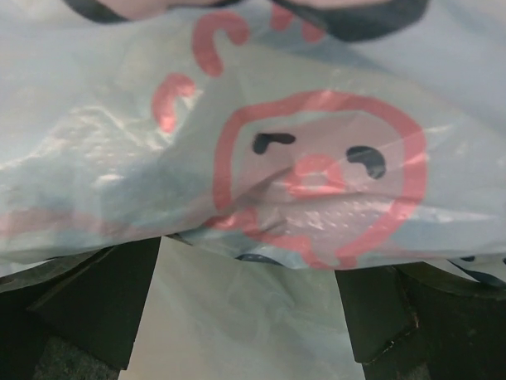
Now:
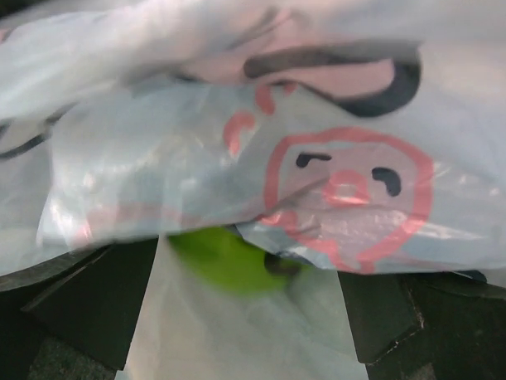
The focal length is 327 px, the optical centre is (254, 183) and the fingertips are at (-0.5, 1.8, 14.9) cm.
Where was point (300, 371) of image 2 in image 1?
[287, 351]
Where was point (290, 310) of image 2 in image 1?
[271, 287]
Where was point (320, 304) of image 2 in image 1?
[305, 280]
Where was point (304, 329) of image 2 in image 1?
[287, 305]
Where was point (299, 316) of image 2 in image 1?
[281, 292]
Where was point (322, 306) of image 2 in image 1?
[307, 281]
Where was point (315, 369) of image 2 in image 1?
[302, 348]
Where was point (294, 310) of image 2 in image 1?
[276, 287]
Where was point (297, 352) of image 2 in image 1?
[283, 332]
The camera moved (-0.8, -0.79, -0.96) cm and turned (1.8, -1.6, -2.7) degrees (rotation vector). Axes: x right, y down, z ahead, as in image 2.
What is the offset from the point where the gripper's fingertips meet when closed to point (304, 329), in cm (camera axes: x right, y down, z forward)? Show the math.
Match in image 1: (287, 305)
Lens distortion: small
Without the rotation = (287, 305) rotated by (-1.8, 1.6, 2.7) degrees = (291, 319)
Parallax in x = 291 - 304 = -13 px
Pixels from centre = 291 - 254 = 37 px
Depth = (focal length × move right - pixels from centre × move ahead) / parallax = (327 × (-0.8) - 37 × (-0.96)) / (-13) = (-261.6 - (-35.52)) / (-13) = -226.08 / (-13) = 17.4 cm
Right of the camera = (x - centre x) × depth / focal length = (304 - 254) × 17.4 / 327 = 2.7 cm
Down from the camera = (y - centre y) × depth / focal length = (329 - 183) × 17.4 / 327 = 7.8 cm
From the fingertips = (right, down, depth) - fingertips = (2.7, 7.8, 17.4) - (-0.5, 1.8, 14.9) = (3.2, 6.0, 2.5) cm
Between the fingers? no
